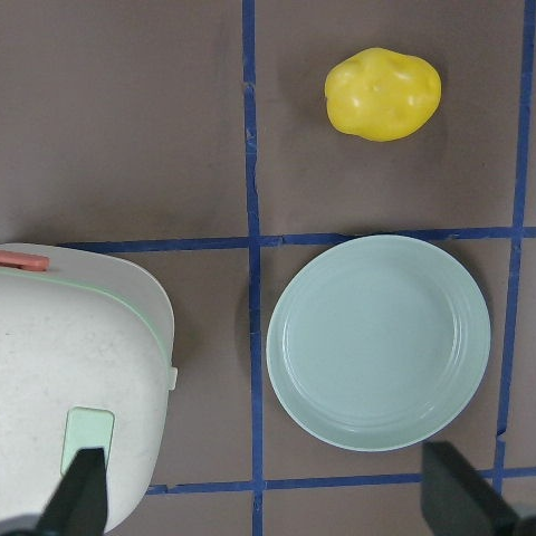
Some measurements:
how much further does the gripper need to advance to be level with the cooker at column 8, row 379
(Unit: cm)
around 12.4 cm
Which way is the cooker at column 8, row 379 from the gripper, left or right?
left
